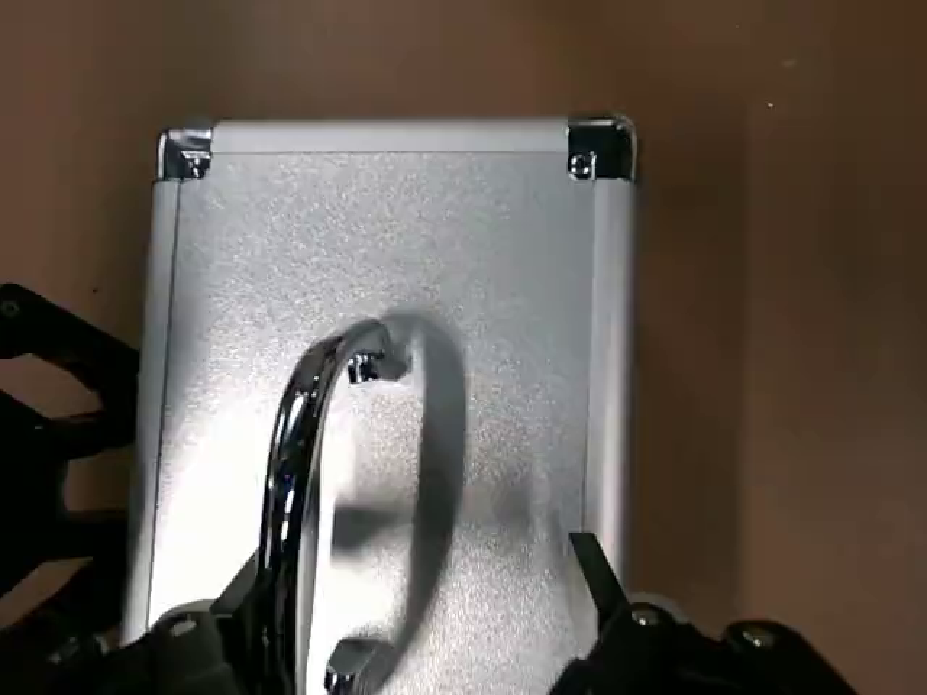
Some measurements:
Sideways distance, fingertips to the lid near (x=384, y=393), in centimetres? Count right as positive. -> -1.6
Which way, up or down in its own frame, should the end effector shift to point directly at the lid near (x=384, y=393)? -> up
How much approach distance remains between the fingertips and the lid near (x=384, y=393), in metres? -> 0.017
